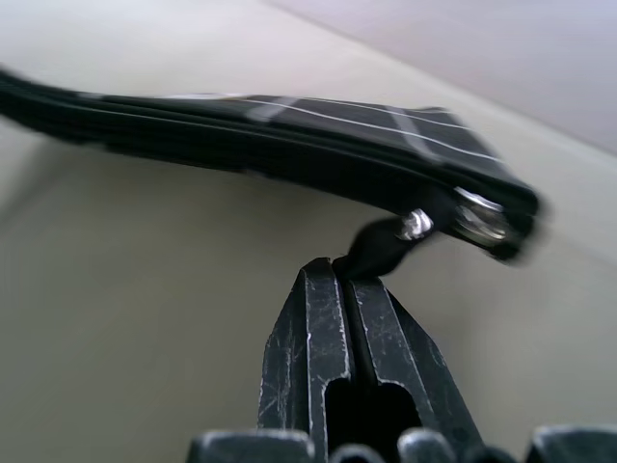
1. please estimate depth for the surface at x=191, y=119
I'd say 10.6 centimeters.
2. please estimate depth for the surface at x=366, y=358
I'd say 6.1 centimeters.
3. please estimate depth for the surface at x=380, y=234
I'd say 8.1 centimeters.
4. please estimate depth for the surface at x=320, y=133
I'd say 9.6 centimeters.
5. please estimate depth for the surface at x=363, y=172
I'd say 9.3 centimeters.
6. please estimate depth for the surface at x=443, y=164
I'd say 9.1 centimeters.
